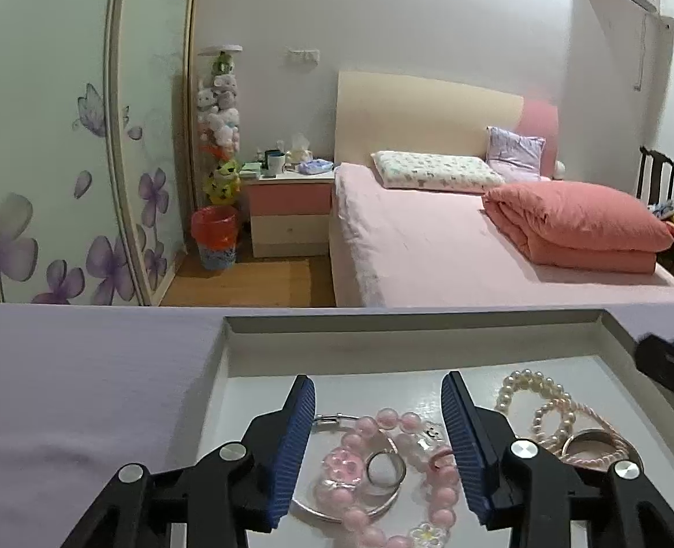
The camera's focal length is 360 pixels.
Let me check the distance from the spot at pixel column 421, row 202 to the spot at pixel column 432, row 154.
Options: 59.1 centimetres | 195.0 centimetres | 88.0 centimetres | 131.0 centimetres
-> 59.1 centimetres
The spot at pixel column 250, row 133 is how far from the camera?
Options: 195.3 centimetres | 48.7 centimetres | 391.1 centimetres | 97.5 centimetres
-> 195.3 centimetres
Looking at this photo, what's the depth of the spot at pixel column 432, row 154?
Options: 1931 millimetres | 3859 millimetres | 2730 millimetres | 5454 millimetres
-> 1931 millimetres
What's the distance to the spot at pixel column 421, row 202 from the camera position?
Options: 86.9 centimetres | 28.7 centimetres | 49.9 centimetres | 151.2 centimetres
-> 151.2 centimetres
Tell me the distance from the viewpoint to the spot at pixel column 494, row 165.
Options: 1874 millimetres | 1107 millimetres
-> 1874 millimetres
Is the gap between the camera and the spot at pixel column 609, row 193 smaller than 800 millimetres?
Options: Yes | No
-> No
